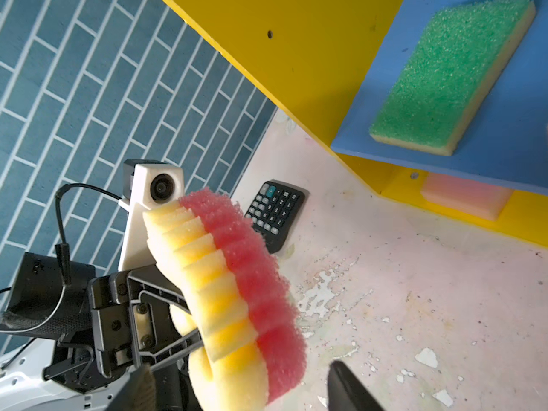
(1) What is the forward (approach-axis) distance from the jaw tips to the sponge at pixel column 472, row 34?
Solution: I'd say 20.0 centimeters.
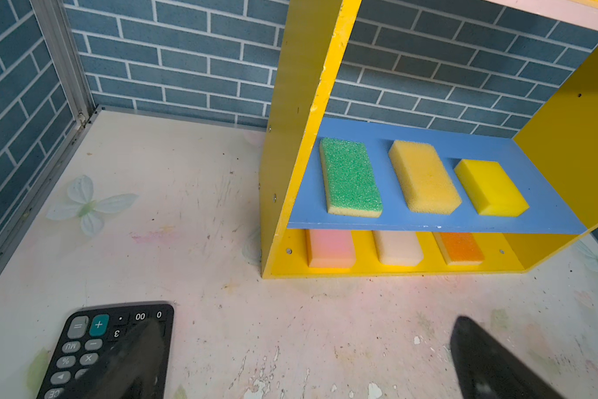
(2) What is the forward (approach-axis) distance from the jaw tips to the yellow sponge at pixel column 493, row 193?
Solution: I'd say 29.9 centimeters.
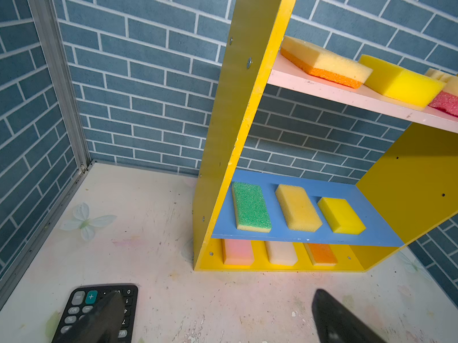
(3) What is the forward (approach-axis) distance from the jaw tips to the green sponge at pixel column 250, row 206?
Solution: I'd say 28.6 centimeters.
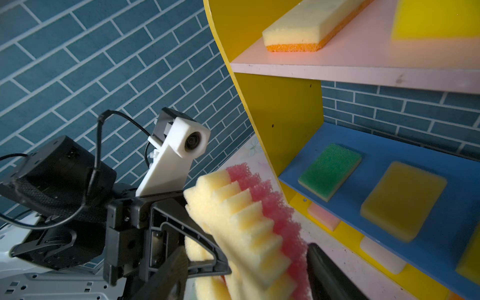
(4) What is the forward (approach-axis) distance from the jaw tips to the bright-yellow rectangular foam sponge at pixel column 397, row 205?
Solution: I'd say 13.9 centimeters.
